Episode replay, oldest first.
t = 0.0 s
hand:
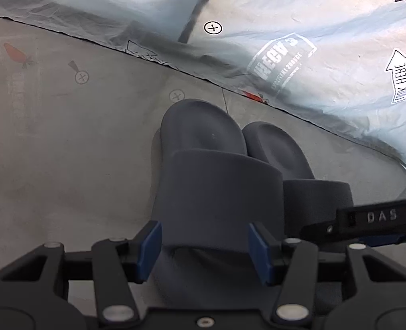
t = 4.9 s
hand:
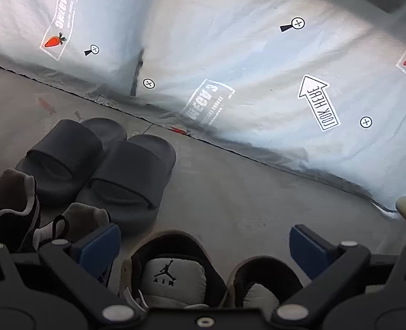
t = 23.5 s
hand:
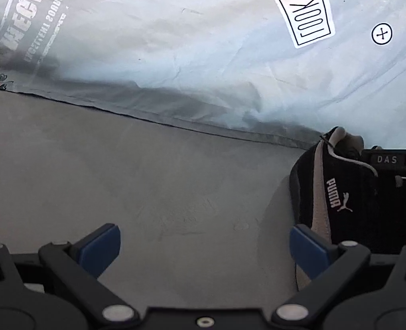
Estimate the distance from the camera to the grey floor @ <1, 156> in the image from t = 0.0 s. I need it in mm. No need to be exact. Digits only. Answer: 214
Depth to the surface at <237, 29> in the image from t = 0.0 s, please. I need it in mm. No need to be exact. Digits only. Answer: 456
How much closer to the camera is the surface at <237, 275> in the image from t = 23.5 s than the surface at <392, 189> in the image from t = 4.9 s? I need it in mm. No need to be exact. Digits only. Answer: 453
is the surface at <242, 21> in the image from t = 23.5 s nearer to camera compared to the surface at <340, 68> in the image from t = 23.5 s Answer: yes
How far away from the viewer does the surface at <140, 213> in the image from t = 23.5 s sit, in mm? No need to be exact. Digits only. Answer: 225
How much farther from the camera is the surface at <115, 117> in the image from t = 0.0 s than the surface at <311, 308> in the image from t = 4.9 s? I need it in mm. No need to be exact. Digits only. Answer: 254
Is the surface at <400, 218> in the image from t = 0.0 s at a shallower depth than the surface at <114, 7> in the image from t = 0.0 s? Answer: yes
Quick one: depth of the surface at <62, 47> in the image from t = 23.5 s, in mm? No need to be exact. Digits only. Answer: 276
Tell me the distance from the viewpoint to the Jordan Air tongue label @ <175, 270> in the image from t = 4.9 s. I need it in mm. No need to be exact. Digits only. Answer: 252
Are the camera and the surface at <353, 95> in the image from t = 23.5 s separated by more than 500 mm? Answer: no
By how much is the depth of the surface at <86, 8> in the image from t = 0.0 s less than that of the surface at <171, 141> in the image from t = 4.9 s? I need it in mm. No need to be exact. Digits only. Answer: 243
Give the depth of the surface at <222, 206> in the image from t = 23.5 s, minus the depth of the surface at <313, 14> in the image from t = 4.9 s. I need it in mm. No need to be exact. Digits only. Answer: -275
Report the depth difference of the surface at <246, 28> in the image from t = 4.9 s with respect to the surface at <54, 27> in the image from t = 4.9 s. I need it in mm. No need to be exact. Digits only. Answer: -108
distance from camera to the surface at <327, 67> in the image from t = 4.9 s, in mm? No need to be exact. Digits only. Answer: 582
